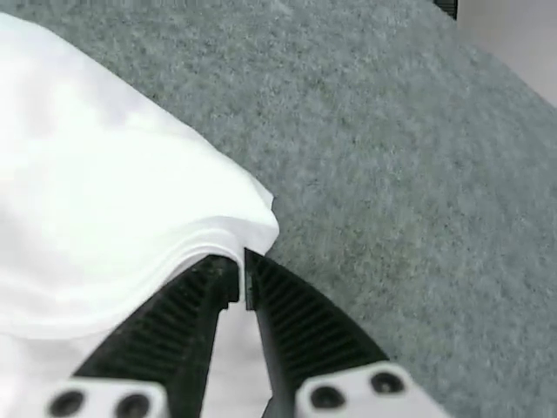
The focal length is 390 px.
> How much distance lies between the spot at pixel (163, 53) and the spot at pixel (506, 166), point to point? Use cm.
Approximately 26.6 cm
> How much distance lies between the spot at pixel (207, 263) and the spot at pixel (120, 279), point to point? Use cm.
Approximately 5.4 cm
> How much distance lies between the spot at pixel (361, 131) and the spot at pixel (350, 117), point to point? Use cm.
Approximately 1.2 cm
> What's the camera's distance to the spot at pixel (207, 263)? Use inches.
Approximately 5.1 in
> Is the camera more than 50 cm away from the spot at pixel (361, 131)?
No
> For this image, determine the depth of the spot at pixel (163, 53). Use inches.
Approximately 8.8 in
